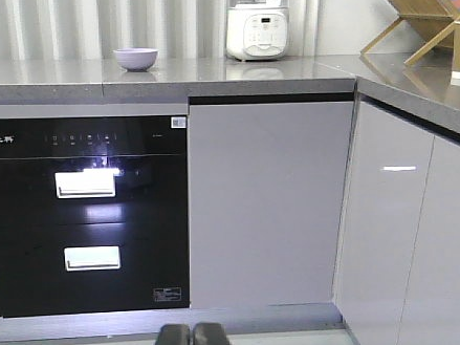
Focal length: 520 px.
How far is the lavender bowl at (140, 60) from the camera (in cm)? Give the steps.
Physical span ≈ 11.5 cm
Edge pixels: (116, 60), (155, 60)
Apparent span = 155 - 116 = 39 px
Distance from the camera = focal length * physical span / apparent span = 520 * 11.5 / 39 = 153.3 cm
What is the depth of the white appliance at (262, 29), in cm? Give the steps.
Physical span ≈ 21.6 cm
Edge pixels: (226, 29), (288, 29)
Apparent span = 288 - 226 = 62 px
Distance from the camera = focal length * physical span / apparent span = 520 * 21.6 / 62 = 181.2 cm
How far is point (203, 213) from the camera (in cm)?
154.6
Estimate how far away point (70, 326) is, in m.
1.690
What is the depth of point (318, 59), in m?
1.844
